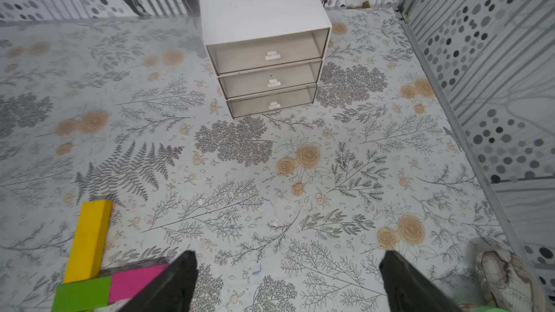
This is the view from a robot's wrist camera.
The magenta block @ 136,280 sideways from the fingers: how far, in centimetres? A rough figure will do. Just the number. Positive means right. -19
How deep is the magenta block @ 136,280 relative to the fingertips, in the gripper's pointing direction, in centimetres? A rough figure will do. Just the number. 9
